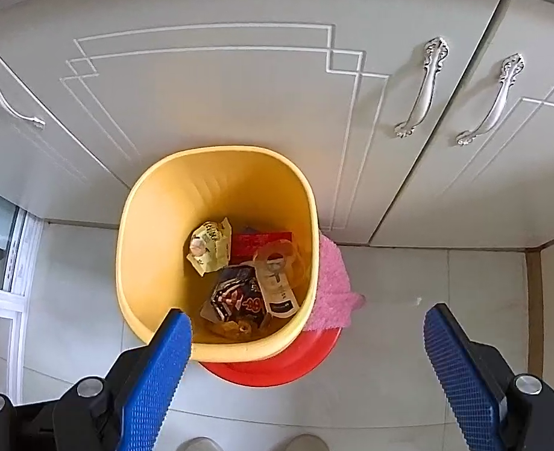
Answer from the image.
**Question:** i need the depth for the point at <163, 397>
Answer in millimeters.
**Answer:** It's roughly 92 millimeters from the lens.

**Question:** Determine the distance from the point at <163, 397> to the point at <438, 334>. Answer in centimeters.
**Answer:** Roughly 8.2 centimeters.

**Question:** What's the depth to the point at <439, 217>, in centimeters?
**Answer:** The depth is 59.1 centimeters.

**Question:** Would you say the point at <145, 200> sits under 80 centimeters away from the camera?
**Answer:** Yes.

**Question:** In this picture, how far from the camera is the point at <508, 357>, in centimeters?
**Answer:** Around 73.9 centimeters.

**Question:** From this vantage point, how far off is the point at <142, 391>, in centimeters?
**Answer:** It's 8.0 centimeters away.

